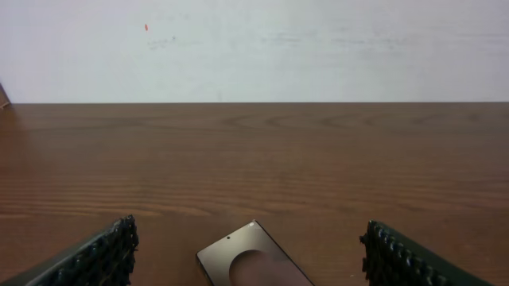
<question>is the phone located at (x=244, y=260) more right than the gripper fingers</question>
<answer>No</answer>
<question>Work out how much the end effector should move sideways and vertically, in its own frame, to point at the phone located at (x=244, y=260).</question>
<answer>Left: 0.4 inches and down: 5.6 inches</answer>
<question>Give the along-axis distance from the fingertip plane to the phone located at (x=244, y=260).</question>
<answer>4.2 inches</answer>
